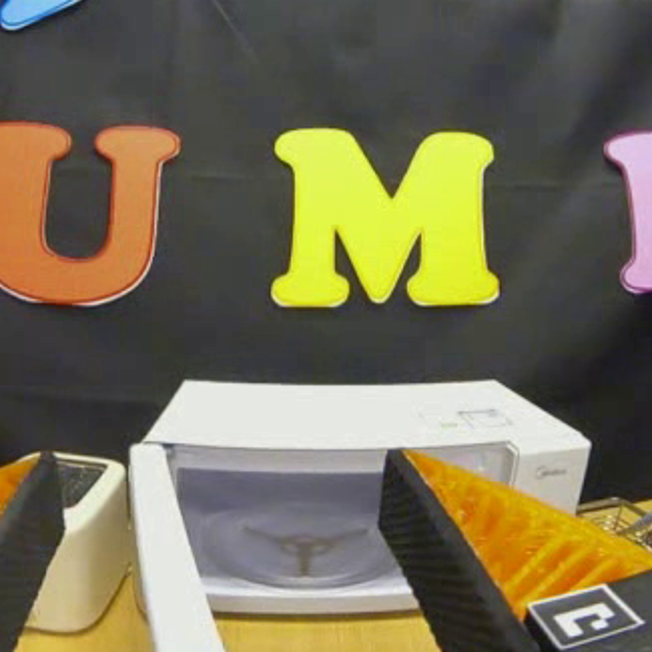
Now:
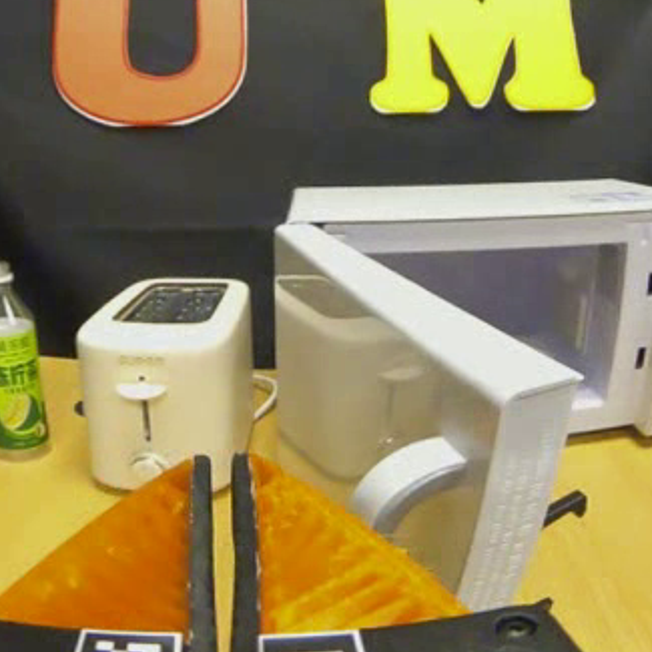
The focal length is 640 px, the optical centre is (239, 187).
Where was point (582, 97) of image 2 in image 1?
[485, 291]
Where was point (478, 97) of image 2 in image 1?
[379, 292]
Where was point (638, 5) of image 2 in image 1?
[555, 194]
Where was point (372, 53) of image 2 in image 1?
[277, 246]
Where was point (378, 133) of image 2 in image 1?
[278, 323]
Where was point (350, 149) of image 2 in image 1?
[249, 337]
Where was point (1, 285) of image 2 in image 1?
out of view
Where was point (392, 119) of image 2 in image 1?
[292, 311]
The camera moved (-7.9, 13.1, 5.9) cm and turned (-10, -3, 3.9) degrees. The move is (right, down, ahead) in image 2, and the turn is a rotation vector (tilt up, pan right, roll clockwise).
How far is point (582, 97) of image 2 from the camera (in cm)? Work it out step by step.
Same point in image 1: (485, 291)
Lens distortion: too large to triangulate
Depth ≈ 81.7 cm
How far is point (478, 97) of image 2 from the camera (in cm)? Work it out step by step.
Same point in image 1: (379, 292)
Lens distortion: too large to triangulate
Depth ≈ 83.2 cm
